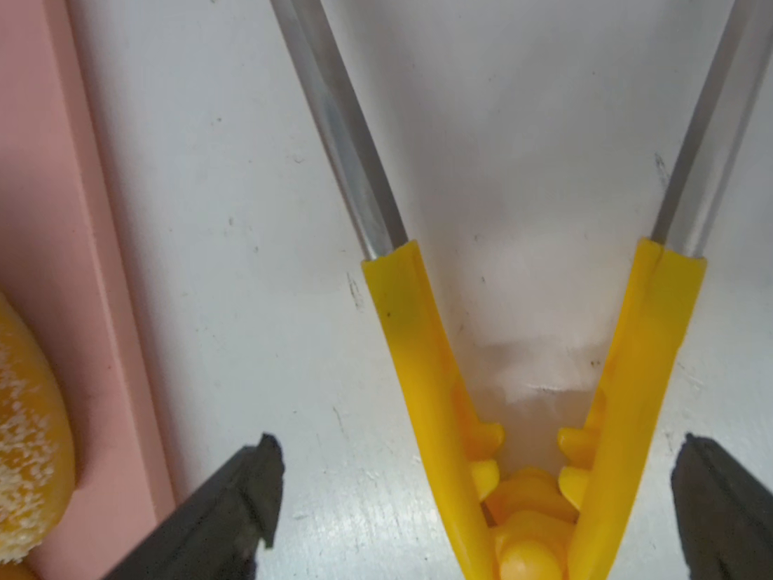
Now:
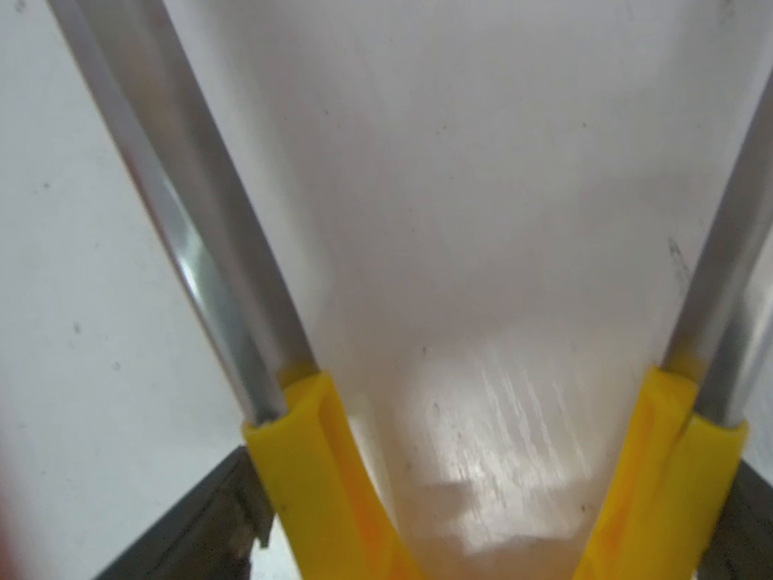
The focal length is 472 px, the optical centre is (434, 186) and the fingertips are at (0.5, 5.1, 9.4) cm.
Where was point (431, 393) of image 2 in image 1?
[480, 270]
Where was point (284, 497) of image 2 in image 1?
[388, 307]
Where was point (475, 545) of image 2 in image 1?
[514, 395]
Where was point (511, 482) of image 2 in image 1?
[539, 343]
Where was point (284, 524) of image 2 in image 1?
[385, 327]
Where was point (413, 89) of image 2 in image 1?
[473, 49]
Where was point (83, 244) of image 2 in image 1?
[240, 160]
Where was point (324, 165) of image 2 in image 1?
[410, 103]
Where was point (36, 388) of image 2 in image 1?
[198, 265]
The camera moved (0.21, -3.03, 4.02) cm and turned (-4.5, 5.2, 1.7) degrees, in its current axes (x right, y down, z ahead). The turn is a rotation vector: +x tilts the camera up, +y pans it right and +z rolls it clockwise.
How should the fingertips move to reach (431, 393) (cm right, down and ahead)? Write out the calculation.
Match in image 1: (480, 270)
Lens distortion: small
With the camera's turn undone = (480, 270) rotated by (4.5, -5.2, -1.7) degrees = (439, 231)
Disparity in y = 231 − 393 = -162 px
Pixels from centre = 231 − 186 = 45 px
Depth = (focal length × move down − pixels from centre × move ahead) ÷ disparity = (472 × (-3.03) − 45 × 4.02) ÷ (-162) = (-1430.16 − 180.9) ÷ (-162) = -1611.06 ÷ (-162) = 9.9 cm
Right of the camera ≈ -0.1 cm
Down from the camera ≈ 4.1 cm
From the fingertips = (right, down, depth) − fingertips = (-0.1, 4.1, 9.9) − (0.5, 5.1, 9.4) = (-0.6, -1.0, 0.5) cm
Between the fingers? maybe
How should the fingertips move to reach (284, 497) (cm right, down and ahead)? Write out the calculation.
Match in image 1: (388, 307)
Lens distortion: small
With the camera's turn undone = (388, 307) rotated by (4.5, -5.2, -1.7) degrees = (348, 271)
Disparity in y = 271 − 497 = -226 px
Pixels from centre = 271 − 186 = 85 px
Depth = (focal length × move down − pixels from centre × move ahead) ÷ disparity = (472 × (-3.03) − 85 × 4.02) ÷ (-226) = (-1430.16 − 341.7) ÷ (-226) = -1771.86 ÷ (-226) = 7.8 cm
Right of the camera ≈ -2.5 cm
Down from the camera ≈ 4.8 cm
From the fingertips = (right, down, depth) − fingertips = (-2.5, 4.8, 7.8) − (0.5, 5.1, 9.4) = (-3.0, -0.3, -1.6) cm
Between the fingers? maybe
